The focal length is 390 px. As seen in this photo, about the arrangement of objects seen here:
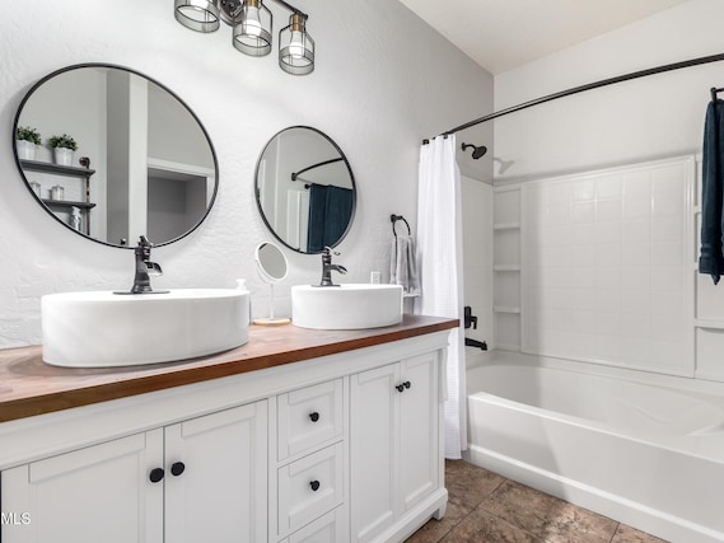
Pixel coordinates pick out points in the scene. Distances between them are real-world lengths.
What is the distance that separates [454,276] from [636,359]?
56.4 inches

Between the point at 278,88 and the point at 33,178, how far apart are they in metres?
1.03

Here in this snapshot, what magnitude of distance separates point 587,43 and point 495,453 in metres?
2.83

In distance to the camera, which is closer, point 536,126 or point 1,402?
point 1,402

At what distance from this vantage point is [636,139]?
266 cm

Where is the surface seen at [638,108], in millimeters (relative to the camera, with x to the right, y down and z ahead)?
(1808, -1070, 2658)

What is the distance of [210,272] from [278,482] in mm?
793

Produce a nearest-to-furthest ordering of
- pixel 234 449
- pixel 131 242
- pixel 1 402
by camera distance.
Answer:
pixel 1 402 < pixel 234 449 < pixel 131 242

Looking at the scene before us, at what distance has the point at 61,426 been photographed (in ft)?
2.46

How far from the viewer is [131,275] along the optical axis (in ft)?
4.31

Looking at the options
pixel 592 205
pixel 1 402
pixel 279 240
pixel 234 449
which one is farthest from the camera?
pixel 592 205

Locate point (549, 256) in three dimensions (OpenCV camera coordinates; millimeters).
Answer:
(1397, -115, 3009)

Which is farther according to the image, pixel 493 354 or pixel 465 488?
pixel 493 354

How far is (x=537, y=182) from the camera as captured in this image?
3068mm

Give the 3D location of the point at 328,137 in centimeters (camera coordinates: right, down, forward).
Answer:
(-17, -68, 199)

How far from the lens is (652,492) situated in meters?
1.72

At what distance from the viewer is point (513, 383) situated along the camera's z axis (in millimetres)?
2946

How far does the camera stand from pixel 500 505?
1.92 m

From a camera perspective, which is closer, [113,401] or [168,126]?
[113,401]

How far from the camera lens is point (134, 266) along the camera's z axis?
1.32 metres

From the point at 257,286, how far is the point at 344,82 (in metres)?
1.19

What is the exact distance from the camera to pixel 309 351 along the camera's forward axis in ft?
3.77

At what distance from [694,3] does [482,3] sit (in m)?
1.26
